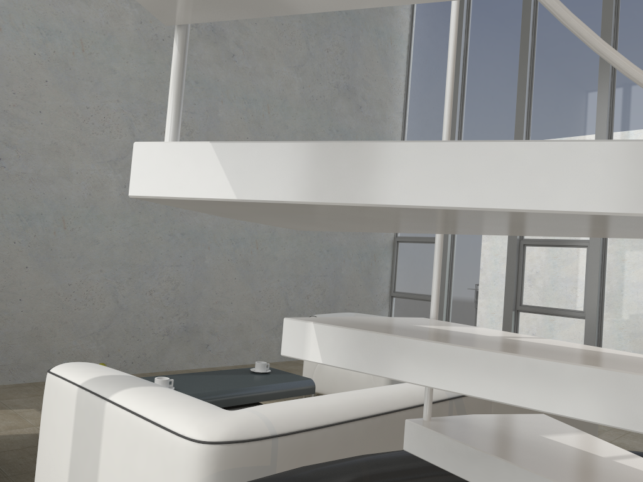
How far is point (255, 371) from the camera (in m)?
3.59
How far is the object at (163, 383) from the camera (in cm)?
289.6
